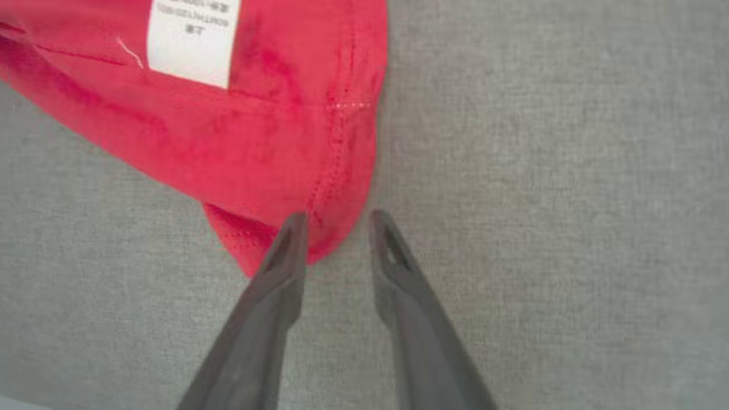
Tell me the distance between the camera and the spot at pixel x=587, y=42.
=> Around 127mm.
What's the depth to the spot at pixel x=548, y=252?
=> Around 123mm.
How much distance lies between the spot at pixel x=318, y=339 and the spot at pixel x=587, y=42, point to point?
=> Around 148mm.
